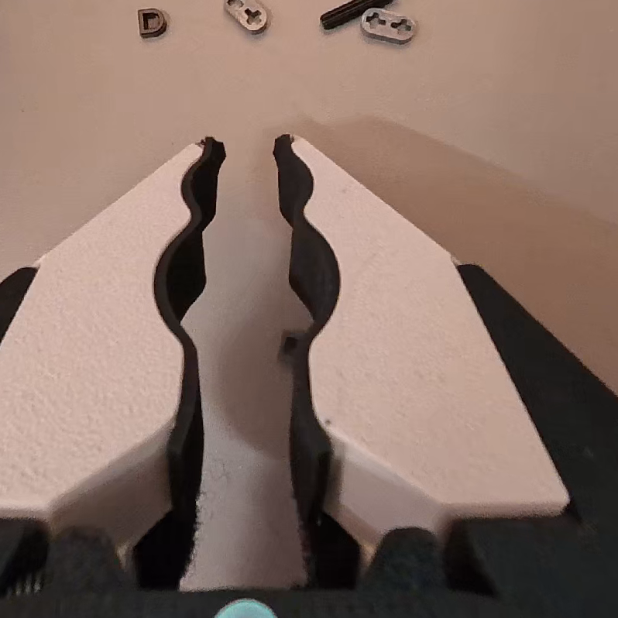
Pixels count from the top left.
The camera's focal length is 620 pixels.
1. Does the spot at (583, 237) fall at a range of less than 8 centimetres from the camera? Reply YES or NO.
NO.
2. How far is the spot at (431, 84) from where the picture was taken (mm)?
That's 174 millimetres.
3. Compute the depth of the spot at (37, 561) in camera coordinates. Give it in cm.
The spot at (37, 561) sits about 6.4 centimetres away.
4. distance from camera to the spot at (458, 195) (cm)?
Roughly 17.7 centimetres.
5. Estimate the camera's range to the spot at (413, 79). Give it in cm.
17.4 centimetres.
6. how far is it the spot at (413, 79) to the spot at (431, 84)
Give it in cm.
0.5 centimetres
